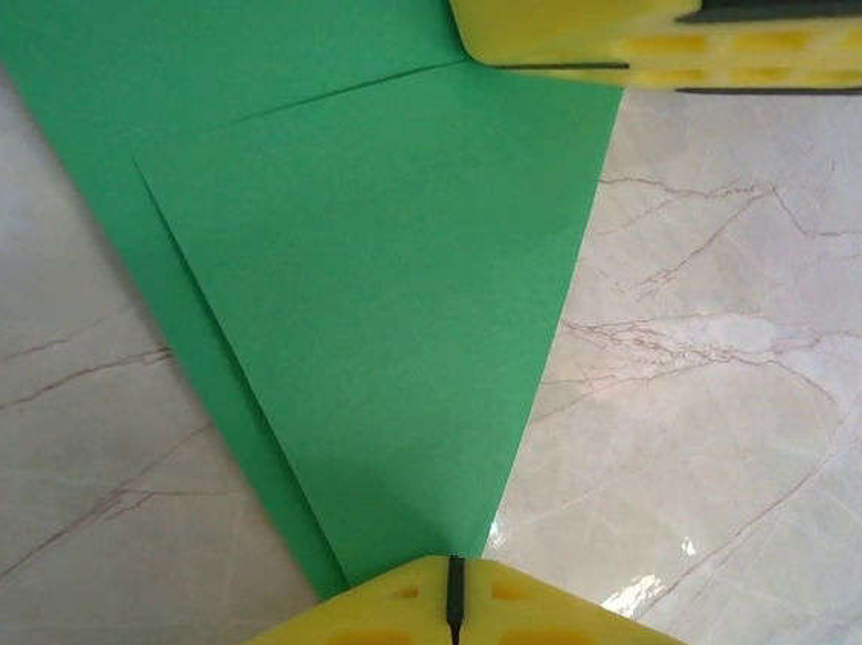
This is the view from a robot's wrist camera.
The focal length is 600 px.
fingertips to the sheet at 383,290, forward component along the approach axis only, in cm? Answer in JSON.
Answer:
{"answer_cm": 1.2}
